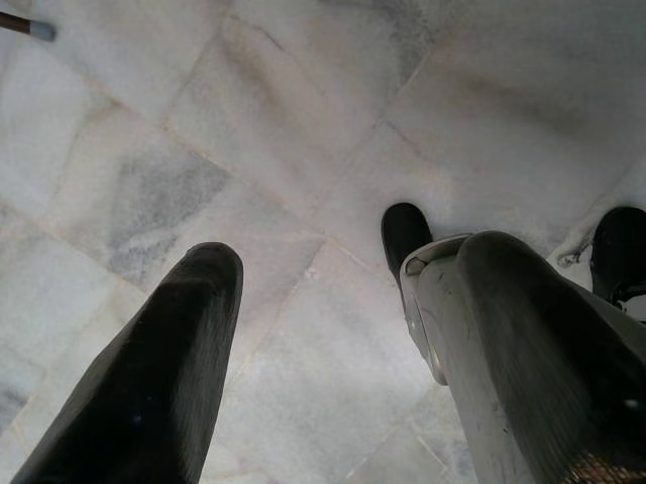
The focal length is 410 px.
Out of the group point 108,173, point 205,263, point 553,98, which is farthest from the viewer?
point 108,173

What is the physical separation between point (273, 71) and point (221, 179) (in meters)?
0.183

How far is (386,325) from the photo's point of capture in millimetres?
640

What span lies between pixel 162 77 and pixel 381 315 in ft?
1.651

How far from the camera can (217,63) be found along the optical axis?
62.6 cm

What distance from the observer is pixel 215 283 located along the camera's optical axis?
78mm

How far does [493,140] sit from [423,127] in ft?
0.339

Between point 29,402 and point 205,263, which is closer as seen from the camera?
point 205,263

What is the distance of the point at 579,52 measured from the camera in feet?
1.888

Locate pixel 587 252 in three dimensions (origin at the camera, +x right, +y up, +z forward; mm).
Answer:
(383, -16, 596)

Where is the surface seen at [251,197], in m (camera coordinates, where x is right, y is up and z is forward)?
(-0.115, 0.070, 0.639)

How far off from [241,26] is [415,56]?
267mm

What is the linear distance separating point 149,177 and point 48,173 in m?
0.180

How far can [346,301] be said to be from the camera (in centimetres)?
64.2

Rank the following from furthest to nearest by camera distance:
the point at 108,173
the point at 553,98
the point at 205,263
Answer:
the point at 108,173 → the point at 553,98 → the point at 205,263

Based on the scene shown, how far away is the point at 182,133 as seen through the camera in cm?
64.1

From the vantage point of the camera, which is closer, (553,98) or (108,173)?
(553,98)

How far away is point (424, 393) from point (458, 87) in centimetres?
46.9

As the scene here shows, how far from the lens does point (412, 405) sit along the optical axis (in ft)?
2.128

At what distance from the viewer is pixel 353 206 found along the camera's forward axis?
624 millimetres

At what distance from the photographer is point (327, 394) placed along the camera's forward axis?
664mm

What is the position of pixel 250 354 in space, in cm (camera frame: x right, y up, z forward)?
(-12.3, -18.4, 67.2)

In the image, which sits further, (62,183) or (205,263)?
(62,183)
